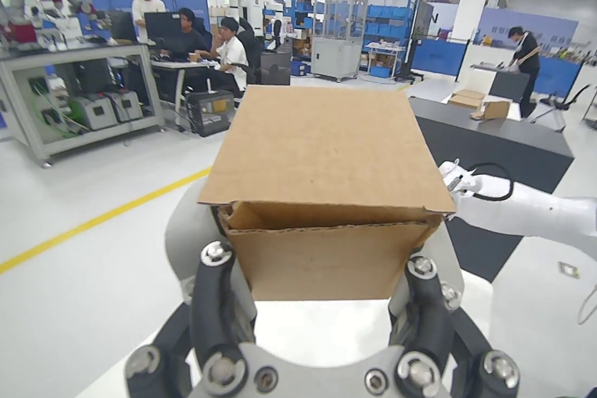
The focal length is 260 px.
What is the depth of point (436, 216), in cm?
8.5
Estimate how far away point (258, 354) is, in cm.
6.4
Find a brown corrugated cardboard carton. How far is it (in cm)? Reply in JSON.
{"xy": [325, 184], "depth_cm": 8.4}
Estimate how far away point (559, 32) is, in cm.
522.2
